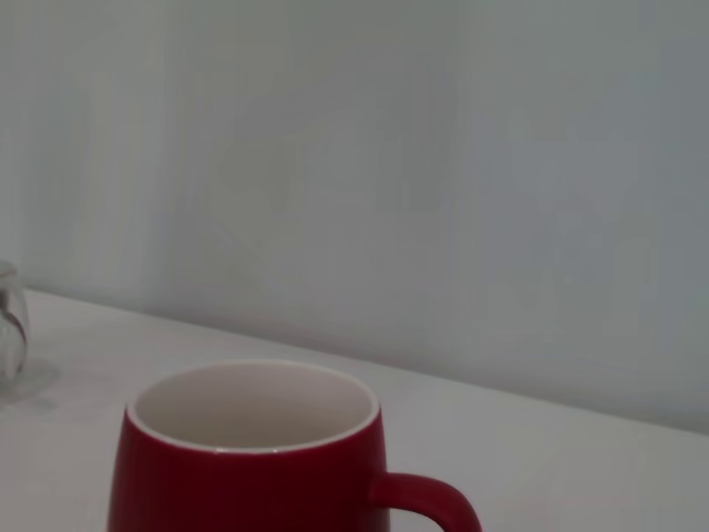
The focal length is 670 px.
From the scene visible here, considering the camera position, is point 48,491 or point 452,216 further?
point 452,216

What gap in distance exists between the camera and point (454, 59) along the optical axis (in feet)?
1.566

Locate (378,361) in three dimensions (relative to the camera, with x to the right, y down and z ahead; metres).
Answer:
(0.013, 0.078, 0.553)

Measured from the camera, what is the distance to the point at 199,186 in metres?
0.592

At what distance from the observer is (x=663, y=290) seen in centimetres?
45.8

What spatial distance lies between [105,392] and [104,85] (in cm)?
30.2

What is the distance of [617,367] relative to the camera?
0.479 m

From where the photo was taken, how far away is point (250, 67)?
54.7cm

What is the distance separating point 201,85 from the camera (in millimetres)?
571

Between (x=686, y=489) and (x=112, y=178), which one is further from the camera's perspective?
(x=112, y=178)

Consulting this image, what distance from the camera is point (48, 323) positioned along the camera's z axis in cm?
60.1

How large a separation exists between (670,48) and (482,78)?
119 millimetres

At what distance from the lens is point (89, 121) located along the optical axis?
632 mm

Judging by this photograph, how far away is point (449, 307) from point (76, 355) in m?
0.292

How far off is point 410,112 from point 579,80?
0.393 ft

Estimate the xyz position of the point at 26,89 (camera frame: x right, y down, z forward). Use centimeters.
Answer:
(-32.7, -17.4, 66.0)

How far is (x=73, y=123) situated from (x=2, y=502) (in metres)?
0.416

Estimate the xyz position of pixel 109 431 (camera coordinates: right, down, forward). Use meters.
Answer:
(-0.151, 0.098, 0.405)

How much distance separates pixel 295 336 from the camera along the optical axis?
582 millimetres
